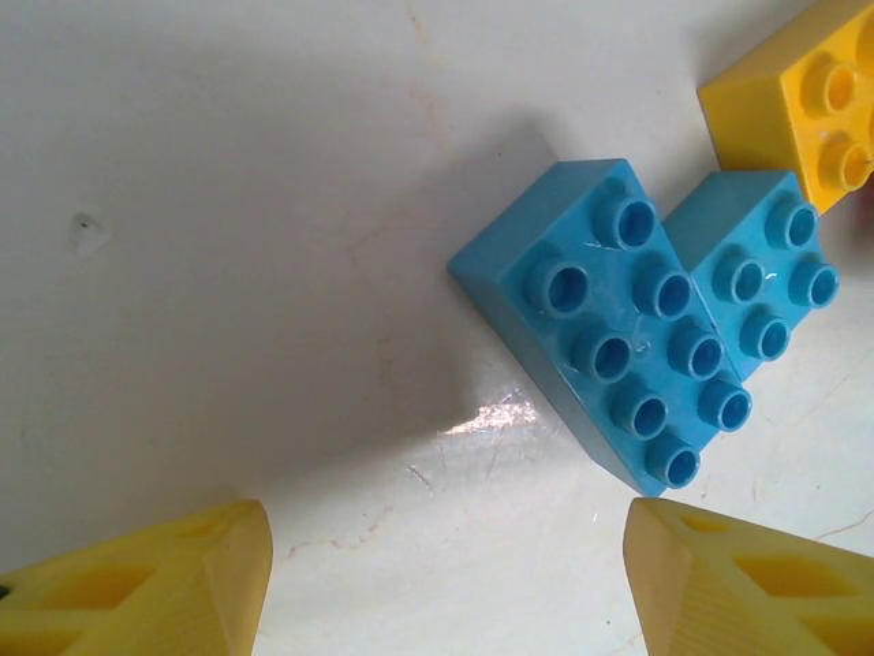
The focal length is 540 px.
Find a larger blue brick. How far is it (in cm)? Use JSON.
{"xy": [575, 274], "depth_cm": 8.8}
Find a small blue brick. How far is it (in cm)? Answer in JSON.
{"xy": [742, 233], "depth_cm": 10.5}
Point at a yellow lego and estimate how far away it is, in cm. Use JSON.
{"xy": [790, 108], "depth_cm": 10.3}
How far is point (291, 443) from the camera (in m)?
0.100
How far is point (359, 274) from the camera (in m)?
0.097
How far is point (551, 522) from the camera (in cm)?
13.0
